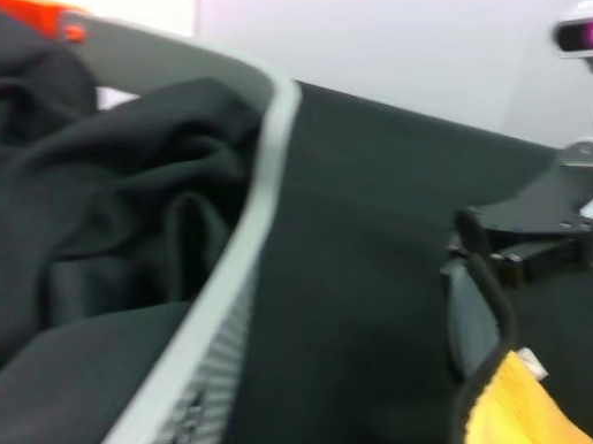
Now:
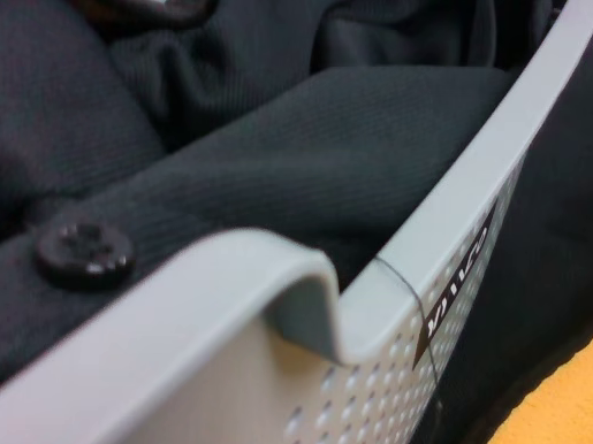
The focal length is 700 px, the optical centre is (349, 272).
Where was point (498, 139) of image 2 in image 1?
[168, 372]
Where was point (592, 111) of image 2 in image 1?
[320, 247]
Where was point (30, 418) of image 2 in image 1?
out of view
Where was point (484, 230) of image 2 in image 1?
[192, 407]
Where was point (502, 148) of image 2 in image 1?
[171, 379]
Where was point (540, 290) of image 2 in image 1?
[278, 415]
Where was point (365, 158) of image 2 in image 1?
[64, 410]
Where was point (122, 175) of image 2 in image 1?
out of view
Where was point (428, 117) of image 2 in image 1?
[119, 360]
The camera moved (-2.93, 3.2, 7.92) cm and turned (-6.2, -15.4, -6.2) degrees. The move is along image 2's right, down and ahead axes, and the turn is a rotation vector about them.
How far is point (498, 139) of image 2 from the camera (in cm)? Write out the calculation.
In image 1: (168, 372)
Lens distortion: small
Without the rotation = (168, 372) rotated by (6.2, 15.4, 6.2) degrees = (355, 284)
Parallax in y = 284 - 139 = 145 px
Pixels from centre = 284 - 272 = 12 px
Depth = (focal length * move down - pixels from centre * move ahead) / parallax = (700 * 3.2 - 12 * 7.92) / 145 = (2240 - 95.04) / 145 = 2144.96 / 145 = 14.8 cm
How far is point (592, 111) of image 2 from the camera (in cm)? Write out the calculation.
In image 1: (320, 247)
Lens distortion: small
Without the rotation = (320, 247) rotated by (6.2, 15.4, 6.2) degrees = (519, 176)
Parallax in x = 519 - 592 = -73 px
Pixels from centre = 519 - 349 = 170 px
Depth = (focal length * move right - pixels from centre * move ahead) / parallax = (700 * (-2.93) - 170 * 7.92) / (-73) = (-2051 - 1346.4) / (-73) = -3397.4 / (-73) = 46.5 cm
